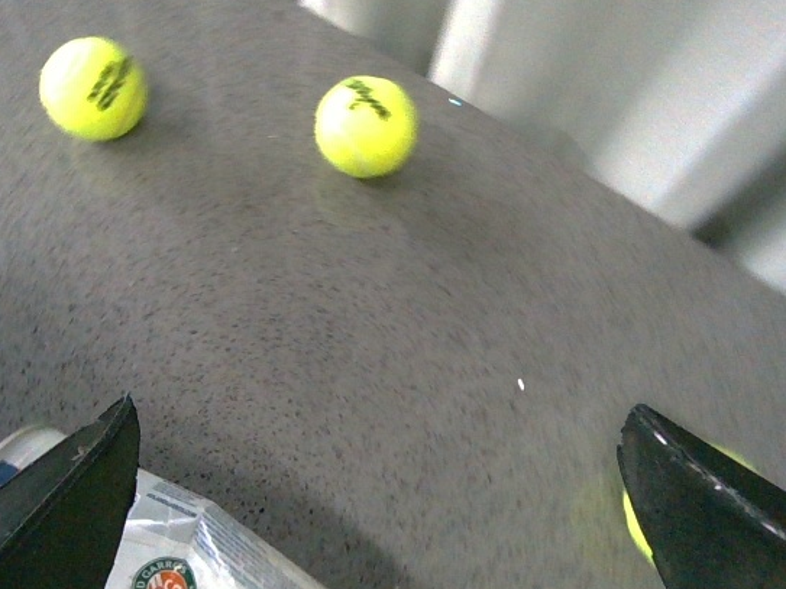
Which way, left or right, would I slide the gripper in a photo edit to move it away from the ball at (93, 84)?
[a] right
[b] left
[a] right

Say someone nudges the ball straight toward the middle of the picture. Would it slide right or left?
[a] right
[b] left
[a] right

